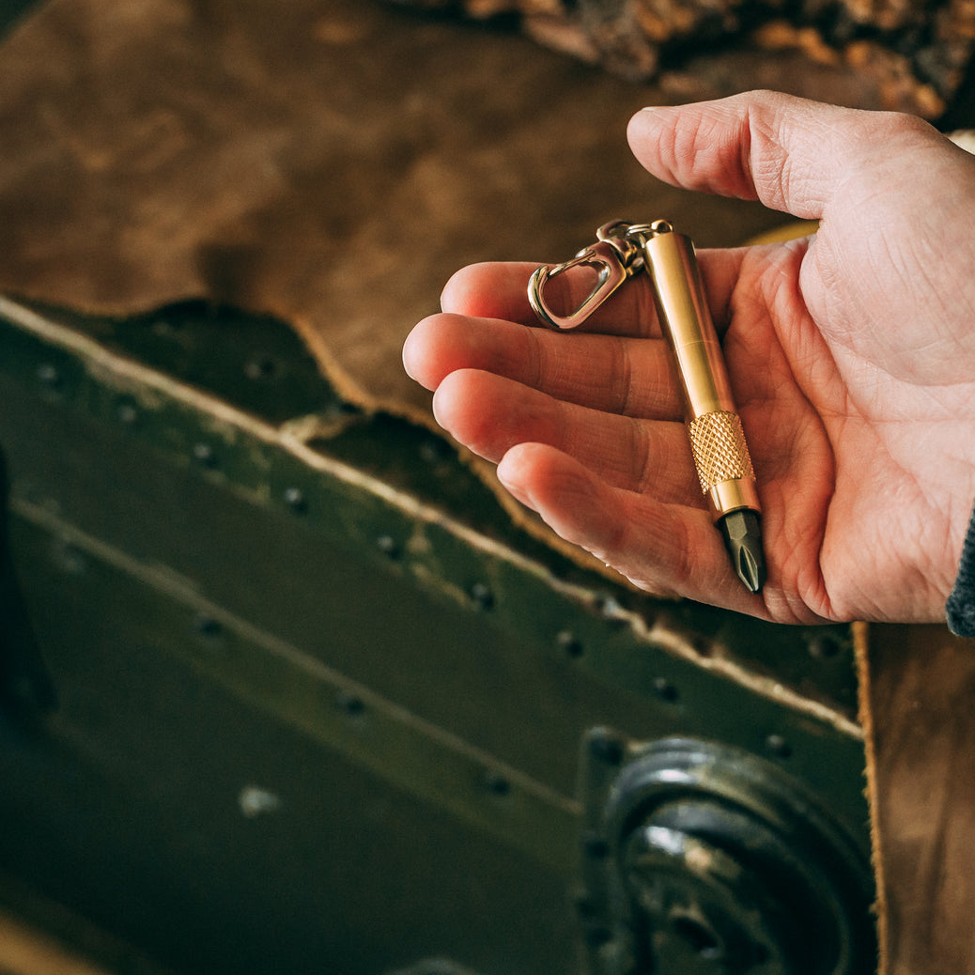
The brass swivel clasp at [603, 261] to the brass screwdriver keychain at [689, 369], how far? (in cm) The Euclidean distance from the brass swivel clasp at [603, 261] to the brass screwdriver keychain at [689, 369] measures 3.4 cm.
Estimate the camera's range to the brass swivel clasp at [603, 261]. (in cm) The camera sees the brass swivel clasp at [603, 261] at a depth of 38.3 cm.
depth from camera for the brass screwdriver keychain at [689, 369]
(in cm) Relative to the camera, the brass screwdriver keychain at [689, 369] sits at a depth of 36.8 cm.
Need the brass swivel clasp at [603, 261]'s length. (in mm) In real life, the brass swivel clasp at [603, 261] is about 34 mm long.
